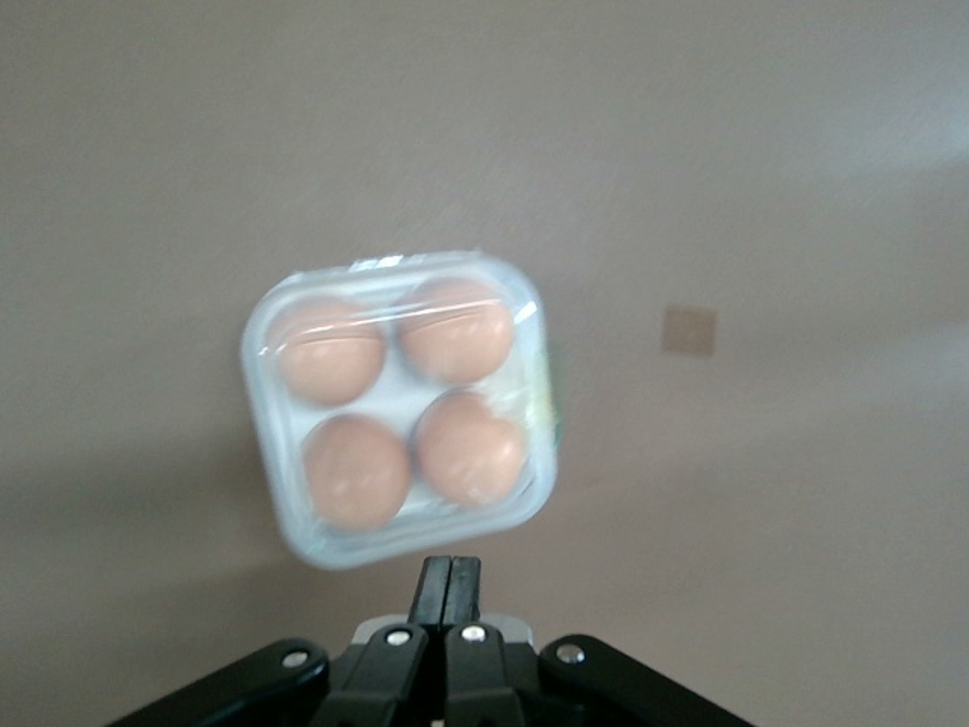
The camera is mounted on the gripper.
Can you estimate how wide the egg near 470,447 actually is? No need to be exact.

From the image, the width of the egg near 470,447 is estimated at 4 centimetres.

how far away is the egg near 470,447 from the camera in this shot
No need to be exact.

The camera's distance to the egg near 470,447 comes out to 23 centimetres.

